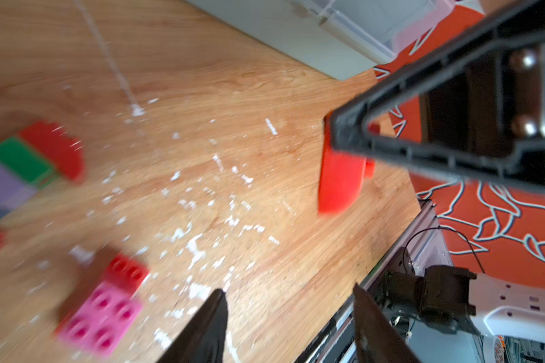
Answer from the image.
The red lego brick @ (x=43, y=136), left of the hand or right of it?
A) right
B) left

B) left

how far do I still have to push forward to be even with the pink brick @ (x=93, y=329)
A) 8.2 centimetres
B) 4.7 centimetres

B) 4.7 centimetres

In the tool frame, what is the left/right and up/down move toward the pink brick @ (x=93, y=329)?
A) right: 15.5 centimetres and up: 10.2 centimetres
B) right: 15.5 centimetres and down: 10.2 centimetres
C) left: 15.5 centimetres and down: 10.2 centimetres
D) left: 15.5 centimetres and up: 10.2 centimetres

C) left: 15.5 centimetres and down: 10.2 centimetres

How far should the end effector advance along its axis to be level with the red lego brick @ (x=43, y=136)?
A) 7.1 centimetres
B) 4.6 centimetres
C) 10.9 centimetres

C) 10.9 centimetres

